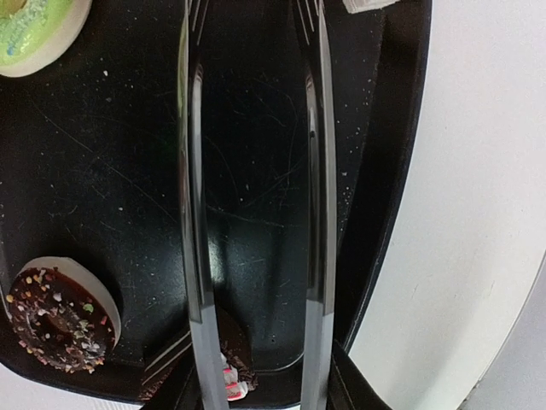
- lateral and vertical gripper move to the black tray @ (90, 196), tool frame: left 88 millimetres, up 35 millimetres
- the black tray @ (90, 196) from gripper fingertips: 111 millimetres
